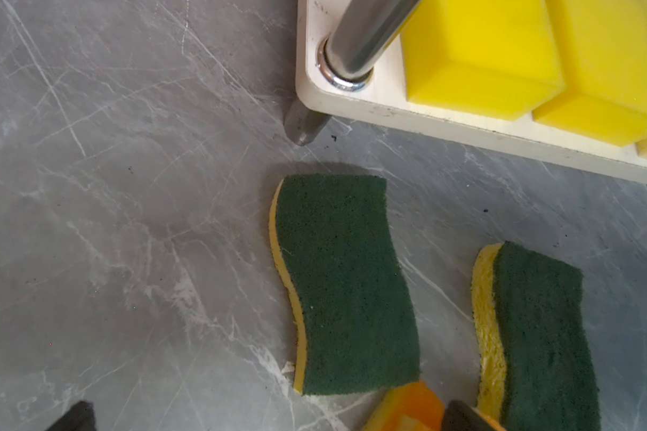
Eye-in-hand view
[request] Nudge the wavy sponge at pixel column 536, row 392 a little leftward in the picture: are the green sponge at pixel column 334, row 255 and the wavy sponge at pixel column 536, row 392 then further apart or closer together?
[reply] Closer together
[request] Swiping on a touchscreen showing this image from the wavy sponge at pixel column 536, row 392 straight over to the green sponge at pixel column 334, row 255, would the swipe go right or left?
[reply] Left
